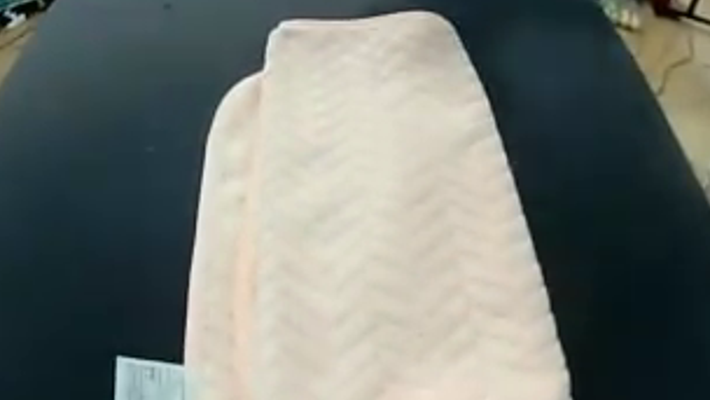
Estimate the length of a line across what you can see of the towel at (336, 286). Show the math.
Physical size: about 20.4 cm
Endpoints: (188, 331), (526, 229)
Apparent size = sqrt((526 - 188)^2 + (331 - 229)^2) = 353 px
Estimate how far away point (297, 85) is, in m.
0.330
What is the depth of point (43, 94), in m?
0.379
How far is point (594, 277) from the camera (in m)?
0.306
